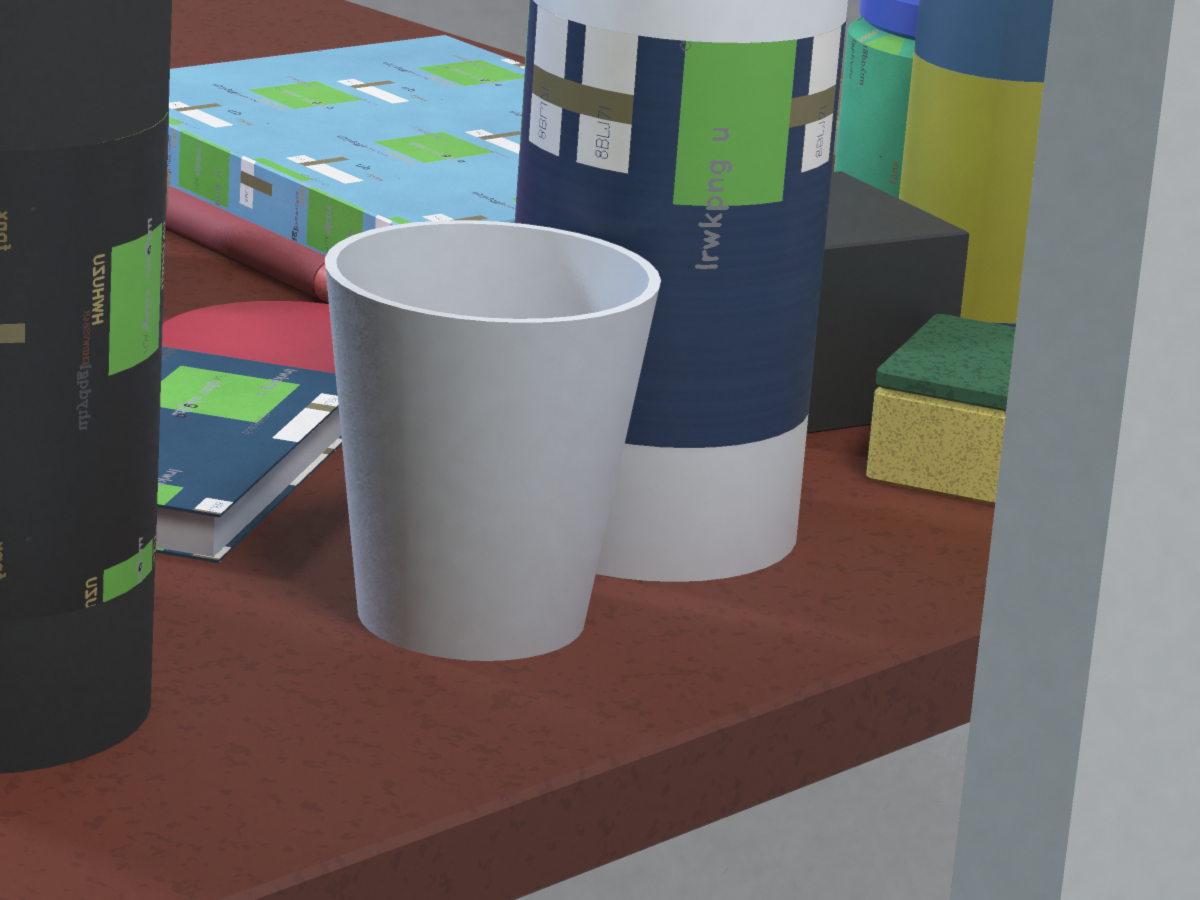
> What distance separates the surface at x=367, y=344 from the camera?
3.0 feet
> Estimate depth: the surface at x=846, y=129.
4.2 feet
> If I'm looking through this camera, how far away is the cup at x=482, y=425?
3.0 feet
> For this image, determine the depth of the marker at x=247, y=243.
4.1 feet
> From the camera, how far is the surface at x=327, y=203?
4.1 feet
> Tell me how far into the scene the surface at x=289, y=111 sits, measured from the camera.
4.4 feet
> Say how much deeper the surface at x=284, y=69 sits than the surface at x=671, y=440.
1.3 feet
